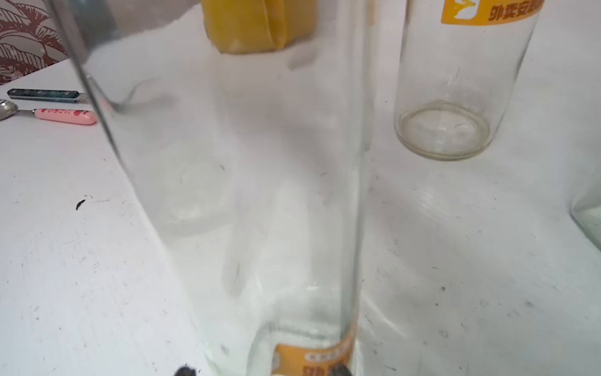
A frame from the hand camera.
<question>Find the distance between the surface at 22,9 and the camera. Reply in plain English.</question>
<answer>Roughly 18.5 inches from the viewpoint.</answer>
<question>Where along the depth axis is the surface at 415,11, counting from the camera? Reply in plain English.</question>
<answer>Close to 9.0 inches.</answer>
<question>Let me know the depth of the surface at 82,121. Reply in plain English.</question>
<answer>Close to 14.0 inches.</answer>
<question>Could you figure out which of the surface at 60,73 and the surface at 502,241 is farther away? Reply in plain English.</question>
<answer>I think the surface at 60,73.</answer>
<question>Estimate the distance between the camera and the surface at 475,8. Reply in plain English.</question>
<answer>It's roughly 8.0 inches from the lens.</answer>
